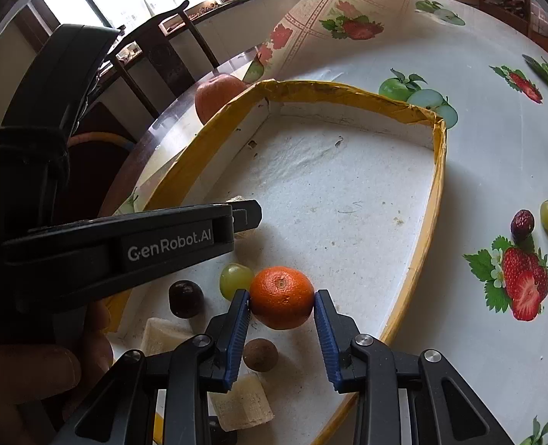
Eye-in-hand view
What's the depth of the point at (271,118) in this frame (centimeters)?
24.1cm

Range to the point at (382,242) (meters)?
0.146m

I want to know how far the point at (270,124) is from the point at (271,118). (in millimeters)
10mm

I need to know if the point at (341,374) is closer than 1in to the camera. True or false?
false

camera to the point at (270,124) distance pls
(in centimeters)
23.7cm

